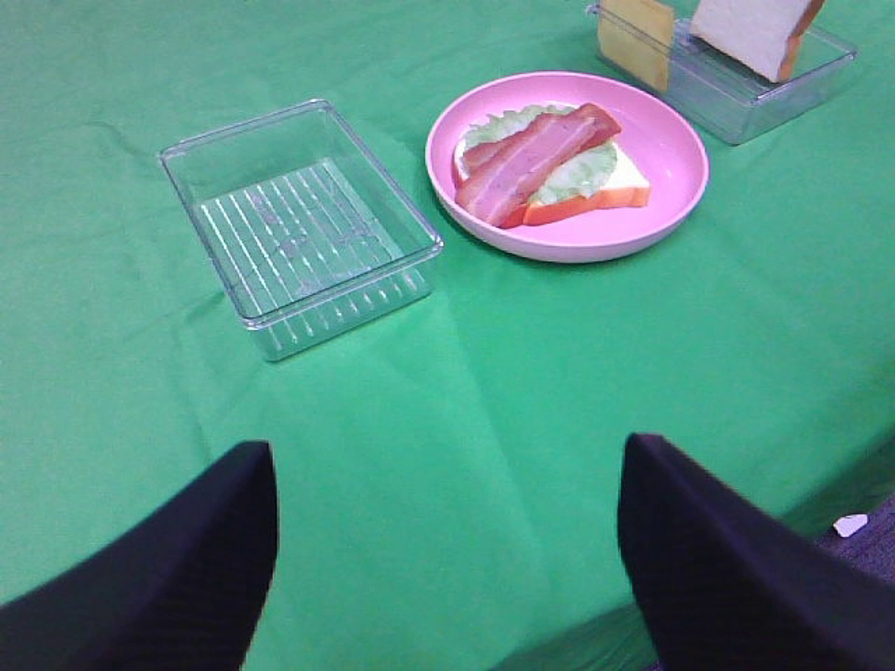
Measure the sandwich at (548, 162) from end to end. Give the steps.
Physical size ≈ 13.0 cm
Edge pixels: (455, 179), (622, 149)
Apparent size = √((622 - 455)² + (179 - 149)²) = 170 px
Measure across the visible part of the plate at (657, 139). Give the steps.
Physical size ≈ 20.7 cm
Edge pixels: (427, 167), (708, 167)
Apparent size = 708 - 427 = 281 px
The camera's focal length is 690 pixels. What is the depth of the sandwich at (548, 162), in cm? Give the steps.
Distance = focal length · physical size / apparent size = 690 · 13.0 / 170 = 52.8 cm
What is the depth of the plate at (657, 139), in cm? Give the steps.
Distance = focal length · physical size / apparent size = 690 · 20.7 / 281 = 50.8 cm
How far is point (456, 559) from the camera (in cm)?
35.6
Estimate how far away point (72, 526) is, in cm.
36.9
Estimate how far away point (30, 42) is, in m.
0.691
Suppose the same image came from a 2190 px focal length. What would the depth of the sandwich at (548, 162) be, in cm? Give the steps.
Distance = focal length · physical size / apparent size = 2190 · 13.0 / 170 = 167.5 cm
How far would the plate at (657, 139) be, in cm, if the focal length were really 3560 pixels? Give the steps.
Distance = focal length · physical size / apparent size = 3560 · 20.7 / 281 = 262.2 cm
